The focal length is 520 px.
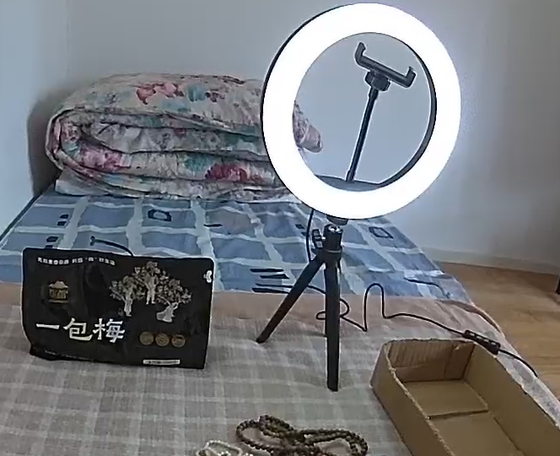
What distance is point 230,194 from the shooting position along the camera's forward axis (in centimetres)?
144.6

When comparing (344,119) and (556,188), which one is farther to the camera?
(556,188)

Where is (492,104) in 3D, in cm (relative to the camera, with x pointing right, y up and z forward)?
(92.3, 53.1, 203.5)

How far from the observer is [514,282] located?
2133mm

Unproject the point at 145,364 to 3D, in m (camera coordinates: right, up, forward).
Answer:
(-0.166, -0.170, 0.619)

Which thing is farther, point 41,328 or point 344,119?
point 344,119

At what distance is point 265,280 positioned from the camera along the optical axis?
97.6 centimetres

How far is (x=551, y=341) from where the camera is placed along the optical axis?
166.4cm

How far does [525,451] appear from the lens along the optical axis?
0.555 meters

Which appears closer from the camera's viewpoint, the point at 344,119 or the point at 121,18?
the point at 121,18

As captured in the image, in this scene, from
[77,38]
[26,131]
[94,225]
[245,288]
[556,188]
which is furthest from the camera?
[556,188]

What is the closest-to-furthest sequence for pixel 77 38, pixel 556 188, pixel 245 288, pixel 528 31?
pixel 245 288, pixel 77 38, pixel 528 31, pixel 556 188

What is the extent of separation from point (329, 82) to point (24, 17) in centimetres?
112.4

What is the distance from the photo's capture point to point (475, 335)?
829 mm

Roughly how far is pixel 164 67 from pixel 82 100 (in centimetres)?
55.6

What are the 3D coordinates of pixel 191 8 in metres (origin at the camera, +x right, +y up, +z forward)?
(-0.263, 0.775, 1.707)

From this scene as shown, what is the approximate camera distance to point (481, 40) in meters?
1.940

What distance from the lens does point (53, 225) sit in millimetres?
1117

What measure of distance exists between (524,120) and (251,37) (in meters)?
1.218

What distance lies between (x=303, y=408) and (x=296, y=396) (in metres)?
0.024

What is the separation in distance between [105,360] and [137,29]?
4.621 ft

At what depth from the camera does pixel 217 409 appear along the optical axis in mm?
567

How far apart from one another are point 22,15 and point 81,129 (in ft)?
1.138
